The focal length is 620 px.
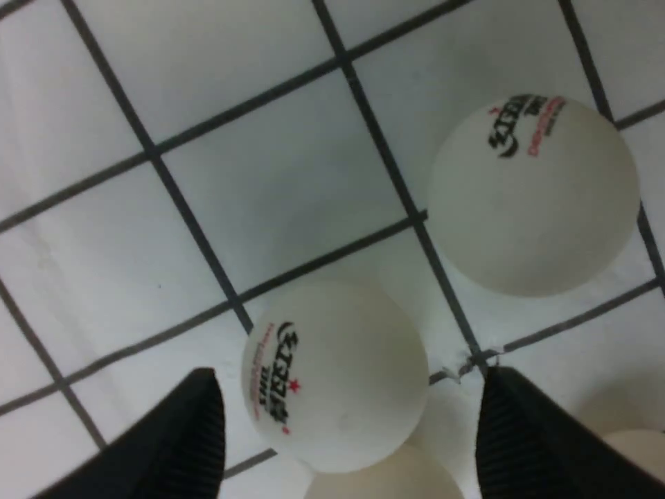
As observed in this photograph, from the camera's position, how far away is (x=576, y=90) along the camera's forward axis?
0.453 feet

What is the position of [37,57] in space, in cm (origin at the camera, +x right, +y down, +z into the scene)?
(-6.4, -4.1, 13.7)

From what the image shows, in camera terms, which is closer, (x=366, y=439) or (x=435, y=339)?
(x=366, y=439)

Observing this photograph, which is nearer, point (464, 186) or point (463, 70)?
point (464, 186)

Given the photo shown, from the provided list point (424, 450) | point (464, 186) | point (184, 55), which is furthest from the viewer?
point (424, 450)

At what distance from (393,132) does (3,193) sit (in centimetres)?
8.9

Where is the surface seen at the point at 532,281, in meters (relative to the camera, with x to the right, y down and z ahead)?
(0.038, 0.006, 0.119)

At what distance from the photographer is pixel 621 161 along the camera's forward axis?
0.113 m

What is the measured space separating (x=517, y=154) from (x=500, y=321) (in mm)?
56

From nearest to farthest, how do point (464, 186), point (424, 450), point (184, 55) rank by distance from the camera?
point (464, 186) → point (184, 55) → point (424, 450)

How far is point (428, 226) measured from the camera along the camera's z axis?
14.6cm

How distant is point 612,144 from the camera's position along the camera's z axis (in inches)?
4.42

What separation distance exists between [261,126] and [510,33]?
0.058 metres

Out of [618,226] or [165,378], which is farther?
[165,378]

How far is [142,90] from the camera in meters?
0.139

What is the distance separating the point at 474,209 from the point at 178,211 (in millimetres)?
68

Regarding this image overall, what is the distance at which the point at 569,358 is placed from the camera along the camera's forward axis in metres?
0.154

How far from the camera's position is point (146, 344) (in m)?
0.152

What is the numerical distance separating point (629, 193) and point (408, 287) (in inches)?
2.11

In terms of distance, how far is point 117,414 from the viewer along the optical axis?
157mm

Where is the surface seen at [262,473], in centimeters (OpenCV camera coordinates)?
(-1.8, 5.8, 16.1)

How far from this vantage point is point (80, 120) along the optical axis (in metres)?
0.140

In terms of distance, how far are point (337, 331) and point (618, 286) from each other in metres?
0.073
